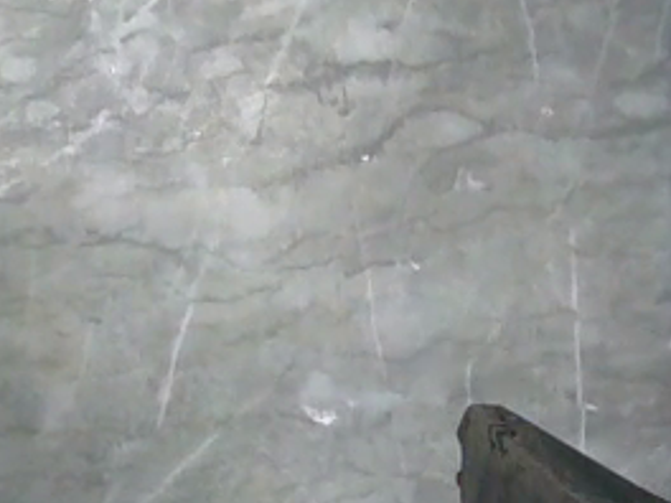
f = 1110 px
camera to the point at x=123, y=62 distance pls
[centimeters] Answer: about 25.8cm
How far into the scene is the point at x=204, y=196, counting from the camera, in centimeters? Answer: about 25.6cm
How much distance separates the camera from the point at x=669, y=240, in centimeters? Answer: about 23.4cm
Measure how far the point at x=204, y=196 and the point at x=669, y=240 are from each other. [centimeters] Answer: about 10.0cm
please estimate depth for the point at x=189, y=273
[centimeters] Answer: about 25.8cm
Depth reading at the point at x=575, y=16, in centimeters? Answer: about 23.5cm
